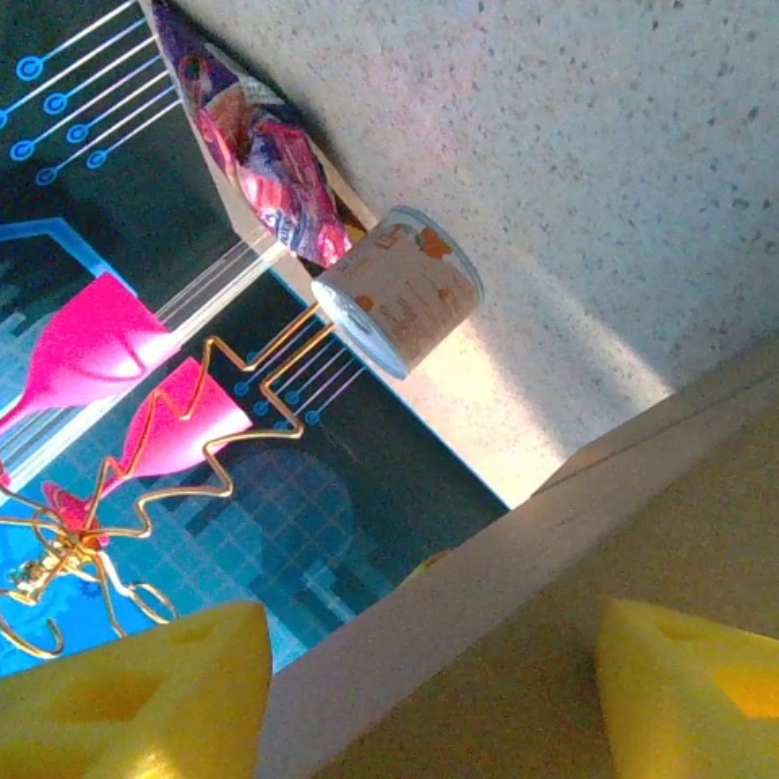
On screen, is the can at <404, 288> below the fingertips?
No
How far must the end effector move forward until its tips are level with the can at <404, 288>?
Approximately 24.9cm
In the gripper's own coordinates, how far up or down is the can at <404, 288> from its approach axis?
Down: 2.2cm
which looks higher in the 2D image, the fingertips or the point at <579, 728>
The fingertips
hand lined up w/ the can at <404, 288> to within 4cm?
Yes
